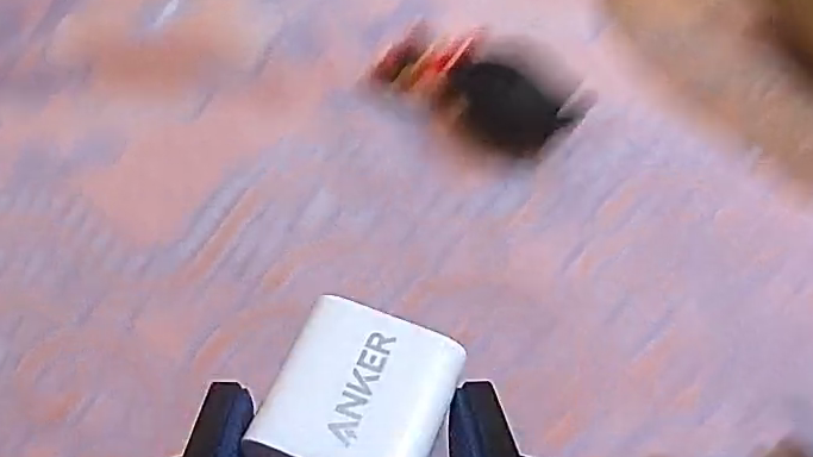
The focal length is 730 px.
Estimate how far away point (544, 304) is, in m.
0.182
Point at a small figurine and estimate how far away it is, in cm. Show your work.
Position in the image: (495, 100)
Opposite edges: (458, 126), (501, 53)
Size in pixels = sqrt((501 - 458)**2 + (126 - 53)**2) = 85 px
Physical size ~ 2.6 cm
Distance from the camera = focal length * physical size / size in pixels = 730 * 2.6 / 85 = 22.3 cm
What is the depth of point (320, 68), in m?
0.245
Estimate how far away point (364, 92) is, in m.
0.243
